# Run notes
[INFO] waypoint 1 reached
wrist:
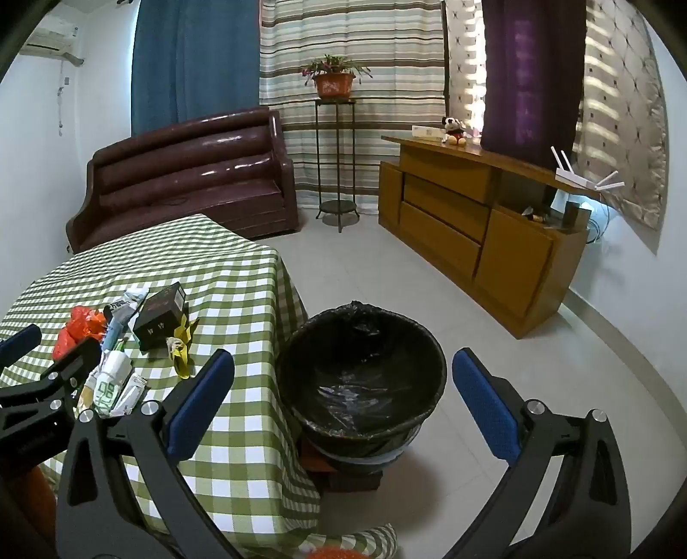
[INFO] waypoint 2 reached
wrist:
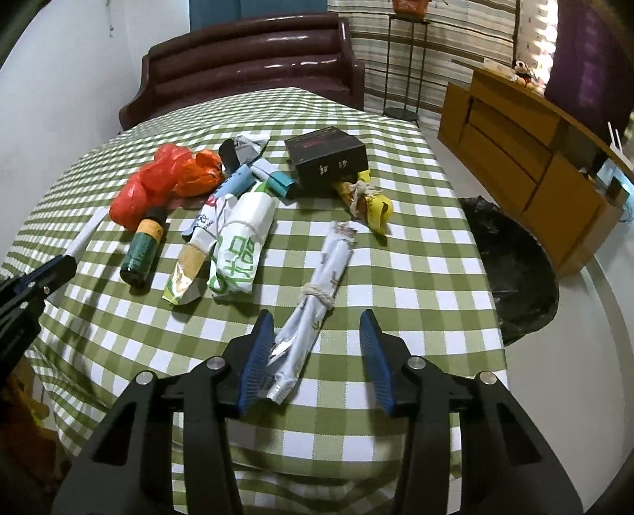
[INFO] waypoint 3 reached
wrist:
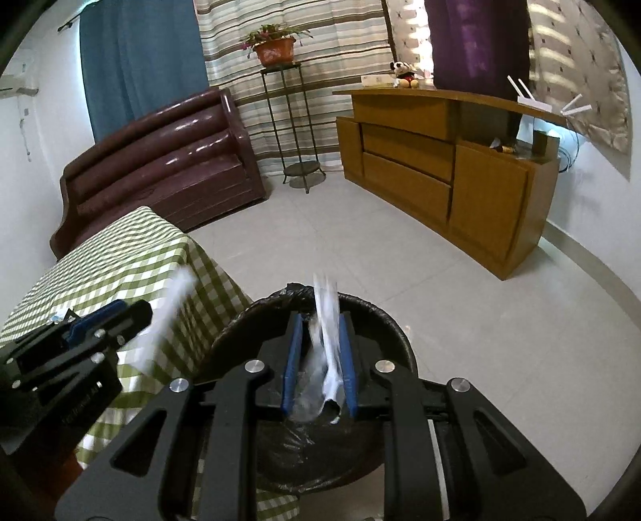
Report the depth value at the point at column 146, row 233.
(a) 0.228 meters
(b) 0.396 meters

(b)

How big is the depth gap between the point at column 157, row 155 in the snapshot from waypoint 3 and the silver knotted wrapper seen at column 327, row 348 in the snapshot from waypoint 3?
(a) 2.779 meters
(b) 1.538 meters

(b)

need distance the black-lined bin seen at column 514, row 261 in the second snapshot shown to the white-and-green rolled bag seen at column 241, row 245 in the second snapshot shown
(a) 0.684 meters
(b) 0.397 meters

(b)

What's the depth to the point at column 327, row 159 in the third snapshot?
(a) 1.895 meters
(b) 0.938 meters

(a)

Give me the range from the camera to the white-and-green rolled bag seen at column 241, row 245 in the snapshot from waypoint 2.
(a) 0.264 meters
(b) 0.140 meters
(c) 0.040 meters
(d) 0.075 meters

(b)

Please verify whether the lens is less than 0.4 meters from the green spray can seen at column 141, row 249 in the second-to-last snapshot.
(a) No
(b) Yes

(b)

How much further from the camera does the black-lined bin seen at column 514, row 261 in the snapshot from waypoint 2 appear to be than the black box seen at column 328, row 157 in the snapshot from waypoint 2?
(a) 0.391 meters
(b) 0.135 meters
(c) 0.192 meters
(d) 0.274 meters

(b)

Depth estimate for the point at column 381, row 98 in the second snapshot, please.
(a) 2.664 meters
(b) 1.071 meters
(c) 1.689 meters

(c)

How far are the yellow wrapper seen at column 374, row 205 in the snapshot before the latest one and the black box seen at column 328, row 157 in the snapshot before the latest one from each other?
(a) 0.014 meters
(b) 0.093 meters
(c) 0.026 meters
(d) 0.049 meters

(d)

